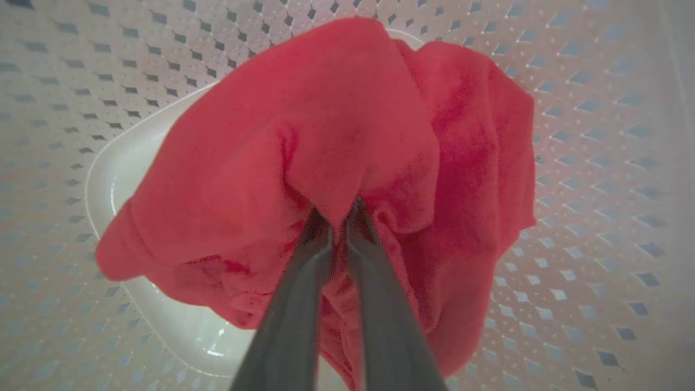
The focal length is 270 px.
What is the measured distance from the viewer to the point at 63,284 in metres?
0.136

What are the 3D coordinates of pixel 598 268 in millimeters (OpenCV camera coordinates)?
(127, 41, 130)

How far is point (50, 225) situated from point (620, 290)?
0.941ft

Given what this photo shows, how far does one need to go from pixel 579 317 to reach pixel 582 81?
0.114 meters

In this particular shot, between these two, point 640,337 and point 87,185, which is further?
point 87,185

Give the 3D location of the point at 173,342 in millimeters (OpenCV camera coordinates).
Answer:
(-118, 107, 179)

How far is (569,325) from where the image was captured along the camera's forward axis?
0.426 ft

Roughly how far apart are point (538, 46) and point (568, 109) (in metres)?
0.034

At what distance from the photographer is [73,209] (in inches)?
5.82

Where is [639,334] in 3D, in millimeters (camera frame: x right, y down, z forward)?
(123, 62, 104)

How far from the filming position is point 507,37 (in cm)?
13.5

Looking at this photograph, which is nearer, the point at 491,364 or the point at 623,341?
the point at 623,341

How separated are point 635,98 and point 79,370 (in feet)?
0.922

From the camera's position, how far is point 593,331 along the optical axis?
0.120m

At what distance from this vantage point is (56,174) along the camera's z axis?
138 mm

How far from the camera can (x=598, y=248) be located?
0.131 m

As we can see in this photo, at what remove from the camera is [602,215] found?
12.7 cm

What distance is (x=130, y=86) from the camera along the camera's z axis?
137mm

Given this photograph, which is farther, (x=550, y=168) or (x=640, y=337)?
(x=550, y=168)

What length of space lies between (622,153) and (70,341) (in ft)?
0.912

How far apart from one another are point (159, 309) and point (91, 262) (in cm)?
5.3
